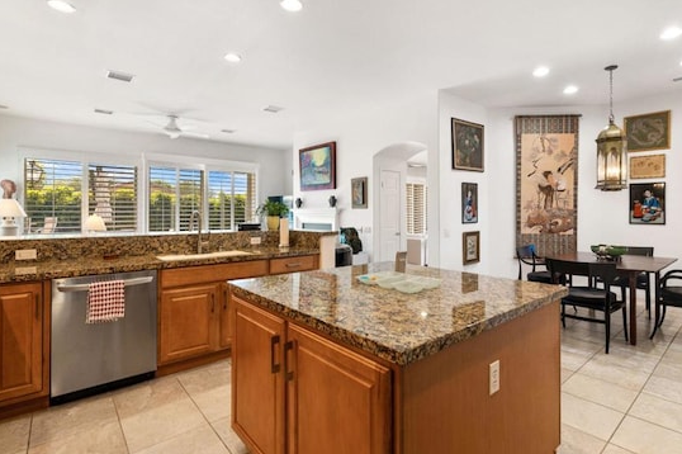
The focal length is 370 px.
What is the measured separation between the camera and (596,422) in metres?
2.24

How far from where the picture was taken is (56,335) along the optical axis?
2546 millimetres

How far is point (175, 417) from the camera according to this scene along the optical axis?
8.01 ft

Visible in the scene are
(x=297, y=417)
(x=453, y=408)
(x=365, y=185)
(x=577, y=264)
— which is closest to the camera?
(x=453, y=408)

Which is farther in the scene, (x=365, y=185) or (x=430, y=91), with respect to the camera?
(x=365, y=185)

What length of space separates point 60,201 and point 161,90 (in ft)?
11.6

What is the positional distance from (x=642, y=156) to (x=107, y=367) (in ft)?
21.7

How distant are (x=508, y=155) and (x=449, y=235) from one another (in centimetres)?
177

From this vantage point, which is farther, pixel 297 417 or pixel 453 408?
pixel 297 417

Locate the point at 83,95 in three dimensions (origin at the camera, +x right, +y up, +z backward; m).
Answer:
(-3.50, 1.79, -5.23)

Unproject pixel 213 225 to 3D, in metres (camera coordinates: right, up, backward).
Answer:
(-2.87, 0.06, -8.65)

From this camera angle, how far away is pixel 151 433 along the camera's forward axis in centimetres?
229

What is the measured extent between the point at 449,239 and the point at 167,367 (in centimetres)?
357

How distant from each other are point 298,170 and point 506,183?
3779 millimetres

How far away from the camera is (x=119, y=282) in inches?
106

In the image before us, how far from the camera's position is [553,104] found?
17.7 ft

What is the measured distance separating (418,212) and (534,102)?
13.0 ft

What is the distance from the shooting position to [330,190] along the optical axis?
655 cm

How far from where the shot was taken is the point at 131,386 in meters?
2.90

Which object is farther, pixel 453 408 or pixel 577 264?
pixel 577 264

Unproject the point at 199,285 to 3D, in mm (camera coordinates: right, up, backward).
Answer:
(-1121, -466, -3066)

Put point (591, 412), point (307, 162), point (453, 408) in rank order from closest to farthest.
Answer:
point (453, 408) → point (591, 412) → point (307, 162)

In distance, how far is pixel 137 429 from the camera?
2333 millimetres
